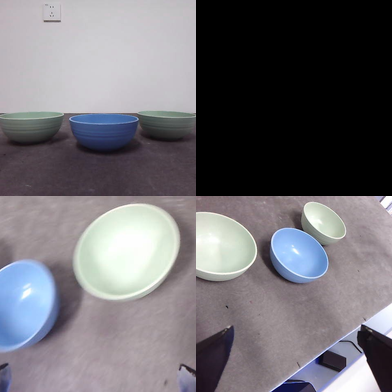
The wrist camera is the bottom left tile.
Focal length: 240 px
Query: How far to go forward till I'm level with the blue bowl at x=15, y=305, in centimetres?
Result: That'd be 27.8 centimetres.
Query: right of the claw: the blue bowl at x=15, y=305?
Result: no
